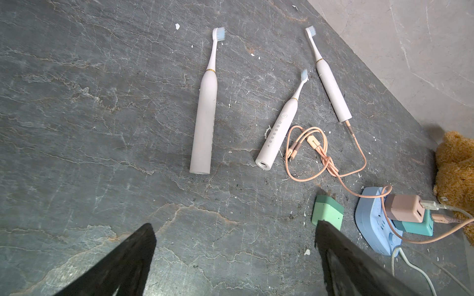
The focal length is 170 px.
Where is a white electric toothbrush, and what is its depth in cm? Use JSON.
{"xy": [325, 72], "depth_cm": 36.1}
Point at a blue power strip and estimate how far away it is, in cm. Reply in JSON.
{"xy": [379, 235], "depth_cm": 29.4}
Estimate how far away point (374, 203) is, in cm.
31.0
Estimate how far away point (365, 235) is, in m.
0.310
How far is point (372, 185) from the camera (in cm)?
37.1
